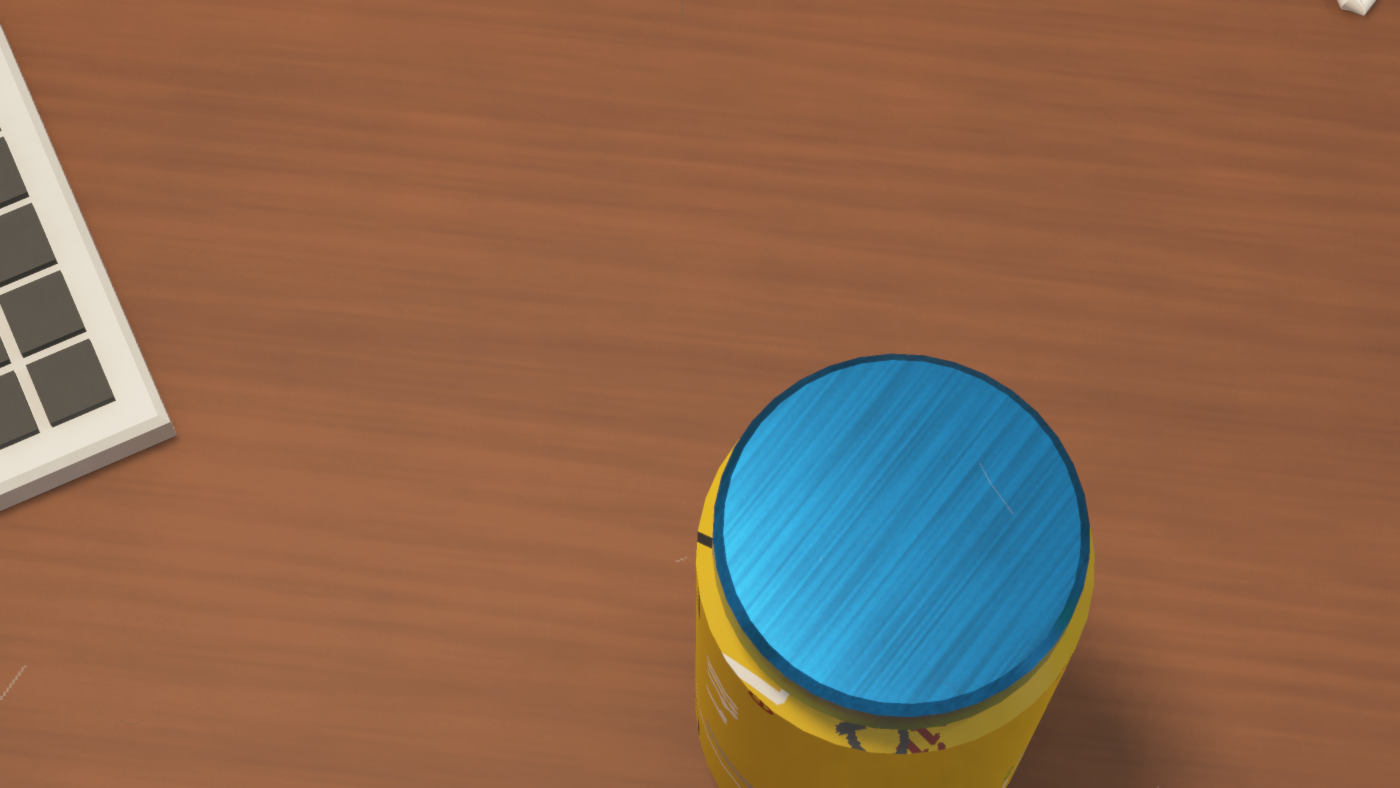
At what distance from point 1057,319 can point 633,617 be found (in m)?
0.13

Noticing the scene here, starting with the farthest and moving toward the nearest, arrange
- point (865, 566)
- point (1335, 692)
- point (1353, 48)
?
1. point (1353, 48)
2. point (1335, 692)
3. point (865, 566)

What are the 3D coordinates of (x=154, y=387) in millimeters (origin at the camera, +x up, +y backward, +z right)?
(2, -714, -129)

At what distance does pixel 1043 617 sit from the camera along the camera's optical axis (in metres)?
0.55

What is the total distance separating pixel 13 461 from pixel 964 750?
0.833ft

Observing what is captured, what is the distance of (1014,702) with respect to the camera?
22.32 inches

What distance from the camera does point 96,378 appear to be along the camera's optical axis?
27.94 inches

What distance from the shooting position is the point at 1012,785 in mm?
696

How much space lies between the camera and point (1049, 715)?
70.2 cm

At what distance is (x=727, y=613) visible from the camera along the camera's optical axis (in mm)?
564

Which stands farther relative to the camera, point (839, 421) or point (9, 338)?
point (9, 338)

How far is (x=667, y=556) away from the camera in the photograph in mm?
714

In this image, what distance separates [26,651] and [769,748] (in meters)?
0.20

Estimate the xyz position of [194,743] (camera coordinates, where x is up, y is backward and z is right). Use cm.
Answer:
(-8.1, -69.9, -11.7)

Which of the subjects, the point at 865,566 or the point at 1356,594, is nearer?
the point at 865,566

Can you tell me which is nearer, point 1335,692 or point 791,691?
point 791,691

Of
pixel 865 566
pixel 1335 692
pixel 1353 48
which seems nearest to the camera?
pixel 865 566

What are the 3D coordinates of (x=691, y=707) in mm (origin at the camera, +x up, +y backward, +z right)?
(-73, -702, -2)

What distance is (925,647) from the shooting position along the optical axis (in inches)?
21.73

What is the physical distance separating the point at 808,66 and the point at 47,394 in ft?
0.67

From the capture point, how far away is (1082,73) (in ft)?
2.47

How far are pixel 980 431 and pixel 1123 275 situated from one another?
0.18m

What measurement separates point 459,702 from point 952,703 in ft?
0.60
